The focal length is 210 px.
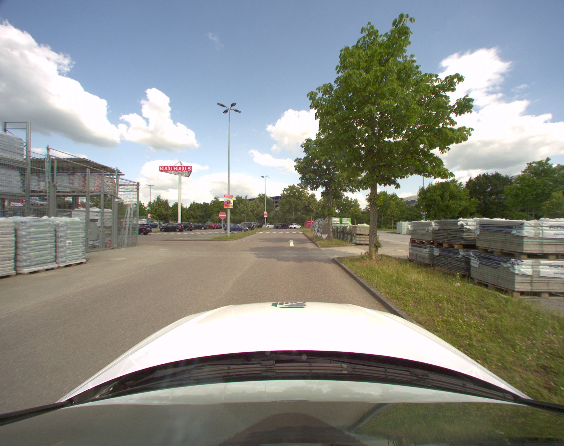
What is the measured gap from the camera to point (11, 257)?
18.8ft

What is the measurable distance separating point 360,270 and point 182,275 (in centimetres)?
509

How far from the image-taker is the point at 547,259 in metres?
3.88

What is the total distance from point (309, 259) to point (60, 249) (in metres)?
8.57

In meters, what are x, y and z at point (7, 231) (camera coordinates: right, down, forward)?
(-7.47, 0.25, 5.66)

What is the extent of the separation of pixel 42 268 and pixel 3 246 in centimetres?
114

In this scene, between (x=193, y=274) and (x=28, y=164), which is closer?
(x=193, y=274)

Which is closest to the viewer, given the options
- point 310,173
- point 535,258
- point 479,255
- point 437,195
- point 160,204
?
point 535,258

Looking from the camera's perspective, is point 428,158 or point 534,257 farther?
point 428,158

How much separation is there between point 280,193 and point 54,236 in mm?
72426

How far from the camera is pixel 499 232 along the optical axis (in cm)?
420

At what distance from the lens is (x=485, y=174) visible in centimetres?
6592

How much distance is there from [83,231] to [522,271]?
12189mm

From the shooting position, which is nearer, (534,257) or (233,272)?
(534,257)

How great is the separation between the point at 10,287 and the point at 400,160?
10513mm

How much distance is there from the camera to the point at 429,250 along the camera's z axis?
6278 millimetres

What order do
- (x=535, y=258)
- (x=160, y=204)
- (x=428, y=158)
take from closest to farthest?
(x=535, y=258), (x=428, y=158), (x=160, y=204)

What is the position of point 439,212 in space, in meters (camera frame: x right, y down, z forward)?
(20.82, -1.24, 28.61)

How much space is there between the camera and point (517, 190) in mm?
43606

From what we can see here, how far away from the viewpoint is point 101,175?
1240cm

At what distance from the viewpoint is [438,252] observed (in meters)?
5.78

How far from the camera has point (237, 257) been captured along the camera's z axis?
938cm

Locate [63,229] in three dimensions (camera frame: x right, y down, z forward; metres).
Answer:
(-7.34, 0.26, 6.97)
